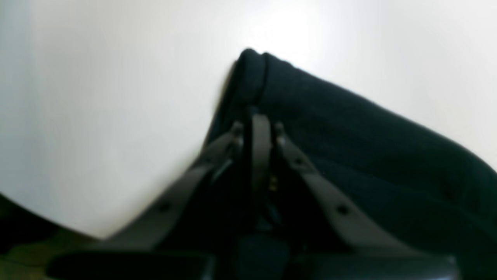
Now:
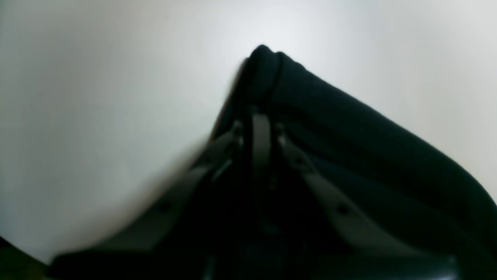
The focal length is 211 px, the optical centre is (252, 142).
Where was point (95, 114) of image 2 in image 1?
[130, 113]
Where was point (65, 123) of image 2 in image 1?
[107, 121]
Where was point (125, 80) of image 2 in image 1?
[152, 82]
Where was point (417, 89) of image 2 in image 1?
[422, 71]
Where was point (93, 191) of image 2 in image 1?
[132, 177]
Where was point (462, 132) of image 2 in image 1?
[473, 110]
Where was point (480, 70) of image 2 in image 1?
[490, 48]
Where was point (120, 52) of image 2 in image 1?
[146, 59]
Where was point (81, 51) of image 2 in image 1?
[116, 61]
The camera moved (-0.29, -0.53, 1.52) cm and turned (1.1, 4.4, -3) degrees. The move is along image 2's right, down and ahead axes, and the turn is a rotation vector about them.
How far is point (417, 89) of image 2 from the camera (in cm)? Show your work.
In image 1: (422, 71)
Lens distortion: small
Without the rotation = (422, 71) rotated by (-1.1, -4.4, 3) degrees = (399, 87)
Parallax in x = 399 - 417 = -18 px
Pixels from centre = 399 - 252 = 147 px
Depth = (focal length * move right - pixels from centre * move ahead) / parallax = (211 * (-0.29) - 147 * 1.52) / (-18) = (-61.19 - 223.44) / (-18) = -284.63 / (-18) = 15.8 cm
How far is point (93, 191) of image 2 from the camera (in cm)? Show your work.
In image 1: (132, 177)
Lens distortion: small
Without the rotation = (132, 177) rotated by (-1.1, -4.4, 3) degrees = (107, 176)
Parallax in y = 176 - 191 = -15 px
Pixels from centre = 176 - 142 = 34 px
Depth = (focal length * move down - pixels from centre * move ahead) / parallax = (211 * (-0.53) - 34 * 1.52) / (-15) = (-111.83 - 51.68) / (-15) = -163.51 / (-15) = 10.9 cm
